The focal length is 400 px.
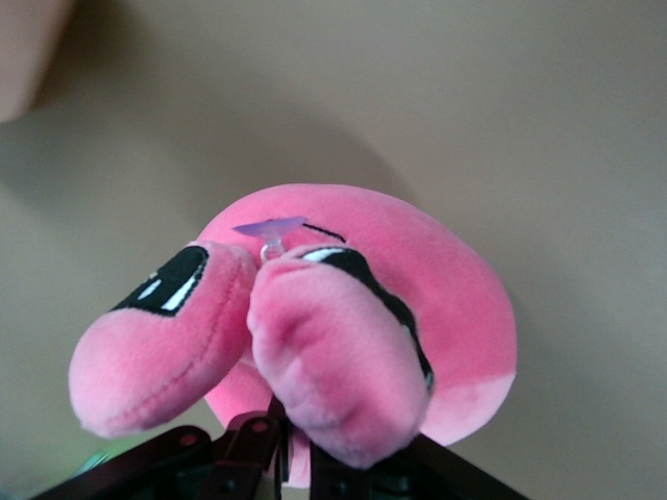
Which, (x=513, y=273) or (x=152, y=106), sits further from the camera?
(x=152, y=106)

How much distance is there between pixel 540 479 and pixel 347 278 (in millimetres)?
384

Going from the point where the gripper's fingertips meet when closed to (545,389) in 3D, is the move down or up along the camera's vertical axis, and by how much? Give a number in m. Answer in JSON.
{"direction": "down", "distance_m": 0.057}

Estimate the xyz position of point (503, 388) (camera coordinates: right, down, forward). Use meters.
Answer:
(0.071, 0.058, 0.169)

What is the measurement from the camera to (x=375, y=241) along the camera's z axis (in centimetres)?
15.8

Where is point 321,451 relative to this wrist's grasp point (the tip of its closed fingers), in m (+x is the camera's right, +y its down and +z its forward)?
(0.007, -0.010, -0.063)

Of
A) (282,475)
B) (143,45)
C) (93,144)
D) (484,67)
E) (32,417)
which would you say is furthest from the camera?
(32,417)

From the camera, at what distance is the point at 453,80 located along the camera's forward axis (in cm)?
28.0

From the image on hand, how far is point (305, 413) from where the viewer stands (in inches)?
3.71

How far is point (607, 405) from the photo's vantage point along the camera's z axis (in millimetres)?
331

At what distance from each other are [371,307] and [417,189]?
0.224m

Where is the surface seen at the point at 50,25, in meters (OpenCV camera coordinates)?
(-0.226, -0.179, 0.317)

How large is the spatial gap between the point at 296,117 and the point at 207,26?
9.8 cm

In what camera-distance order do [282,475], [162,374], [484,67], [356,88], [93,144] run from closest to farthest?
[162,374] → [282,475] → [484,67] → [356,88] → [93,144]

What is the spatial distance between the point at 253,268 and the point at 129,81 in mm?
308

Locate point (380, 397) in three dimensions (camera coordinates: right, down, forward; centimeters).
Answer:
(1.0, 3.3, 9.2)

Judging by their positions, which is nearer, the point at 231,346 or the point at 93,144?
the point at 231,346

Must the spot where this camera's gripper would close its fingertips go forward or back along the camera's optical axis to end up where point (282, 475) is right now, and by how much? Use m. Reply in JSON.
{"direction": "back", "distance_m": 0.036}

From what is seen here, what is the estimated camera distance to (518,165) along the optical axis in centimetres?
28.7

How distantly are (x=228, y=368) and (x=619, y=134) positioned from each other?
0.946 ft

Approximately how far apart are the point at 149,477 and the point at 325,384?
0.049 meters

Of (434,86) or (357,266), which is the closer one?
(357,266)

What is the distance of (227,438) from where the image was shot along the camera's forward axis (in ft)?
0.394

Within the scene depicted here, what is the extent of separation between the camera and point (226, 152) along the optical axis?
34.3cm

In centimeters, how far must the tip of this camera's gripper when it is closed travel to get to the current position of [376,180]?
19.7

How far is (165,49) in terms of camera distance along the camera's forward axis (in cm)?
32.7

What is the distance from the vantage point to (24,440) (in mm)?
576
